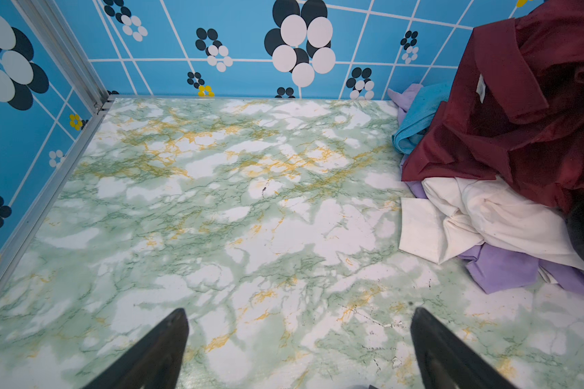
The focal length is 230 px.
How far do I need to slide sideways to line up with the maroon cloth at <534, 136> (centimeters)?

27.9 centimeters to the right.

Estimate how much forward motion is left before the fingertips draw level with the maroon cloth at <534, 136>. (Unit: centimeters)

19.7 centimeters.

